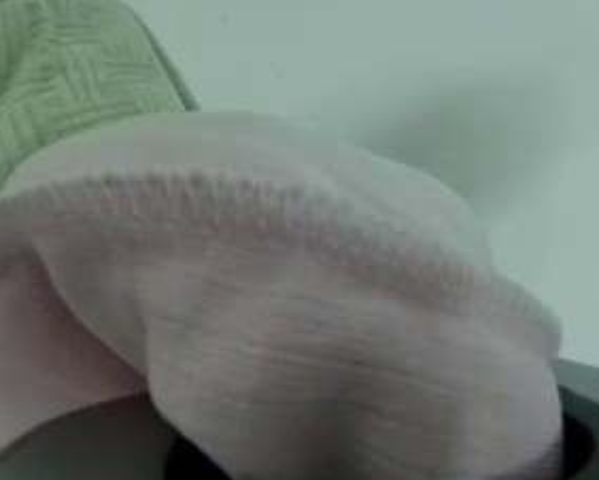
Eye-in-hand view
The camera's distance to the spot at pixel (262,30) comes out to 49 cm.
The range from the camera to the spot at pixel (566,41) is 38 cm.
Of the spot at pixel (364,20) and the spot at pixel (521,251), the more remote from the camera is the spot at pixel (521,251).
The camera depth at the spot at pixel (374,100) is 50 cm.
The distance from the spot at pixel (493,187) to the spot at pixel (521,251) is 15 cm.
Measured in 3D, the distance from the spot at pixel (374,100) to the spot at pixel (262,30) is 23 cm.
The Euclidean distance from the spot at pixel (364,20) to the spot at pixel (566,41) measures 39 cm.
